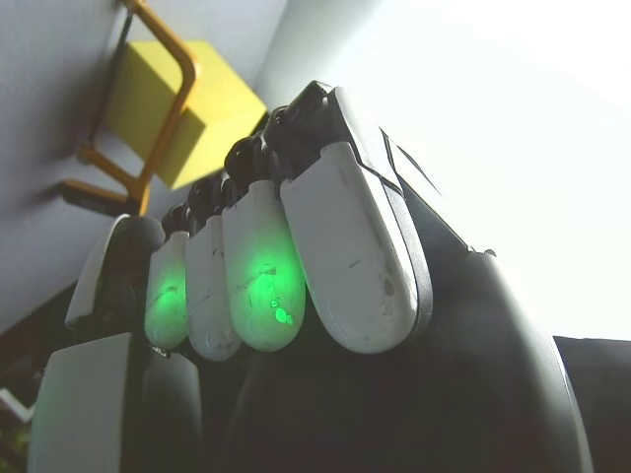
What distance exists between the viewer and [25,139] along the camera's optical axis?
0.920 ft

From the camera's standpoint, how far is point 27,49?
0.729 ft

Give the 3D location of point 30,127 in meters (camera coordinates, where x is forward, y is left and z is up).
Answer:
(0.276, 0.268, 0.108)

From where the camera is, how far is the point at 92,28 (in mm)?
250

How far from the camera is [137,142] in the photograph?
0.36 metres

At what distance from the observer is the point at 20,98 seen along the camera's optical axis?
0.811 feet

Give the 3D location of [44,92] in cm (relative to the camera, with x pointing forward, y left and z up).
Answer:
(26.1, 24.2, 13.2)

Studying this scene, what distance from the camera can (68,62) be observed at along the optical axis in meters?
0.26

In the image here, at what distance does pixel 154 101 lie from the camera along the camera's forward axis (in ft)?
1.08

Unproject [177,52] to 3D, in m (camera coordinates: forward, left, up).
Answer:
(0.267, 0.132, 0.165)

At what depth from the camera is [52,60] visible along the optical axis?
244 millimetres

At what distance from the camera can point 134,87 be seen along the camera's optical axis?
32.8cm
